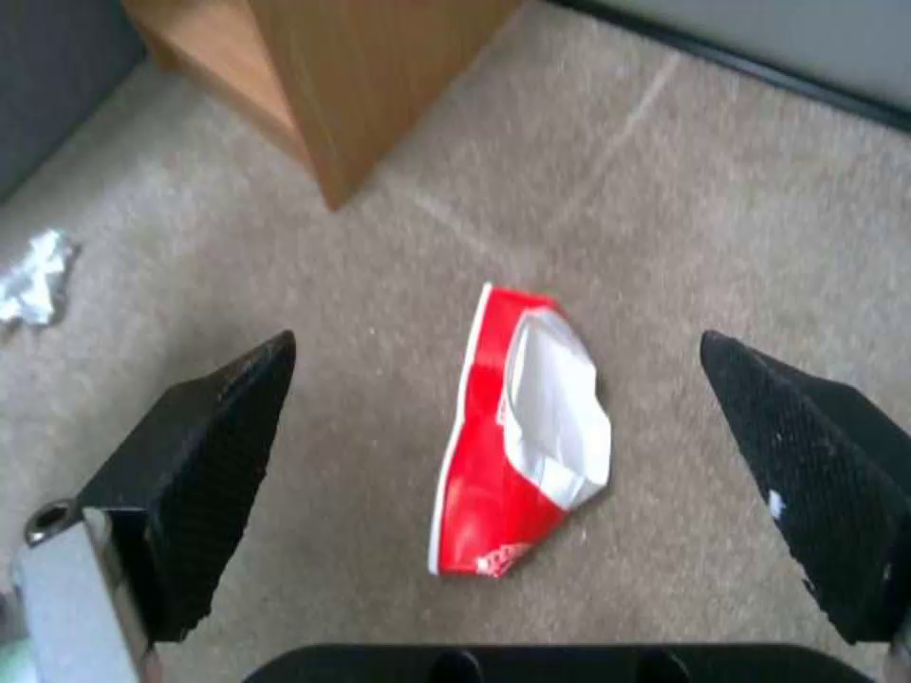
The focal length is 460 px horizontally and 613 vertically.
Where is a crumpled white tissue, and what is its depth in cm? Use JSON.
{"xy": [35, 278], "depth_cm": 51.9}
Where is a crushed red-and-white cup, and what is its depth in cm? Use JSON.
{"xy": [516, 437], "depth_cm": 25.9}
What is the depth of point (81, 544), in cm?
6.4
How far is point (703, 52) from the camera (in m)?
0.440
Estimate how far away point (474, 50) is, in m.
0.503
